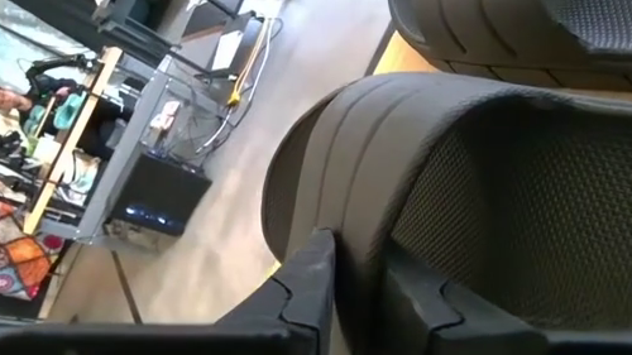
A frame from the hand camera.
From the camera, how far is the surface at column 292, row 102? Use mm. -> 2274 mm
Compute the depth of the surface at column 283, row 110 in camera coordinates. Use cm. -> 231.8 cm
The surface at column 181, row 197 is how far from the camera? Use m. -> 2.674 m
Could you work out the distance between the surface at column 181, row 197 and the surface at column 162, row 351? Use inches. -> 109.6 in
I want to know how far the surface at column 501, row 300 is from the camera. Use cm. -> 12.0 cm
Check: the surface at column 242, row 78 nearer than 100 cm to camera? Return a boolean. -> false
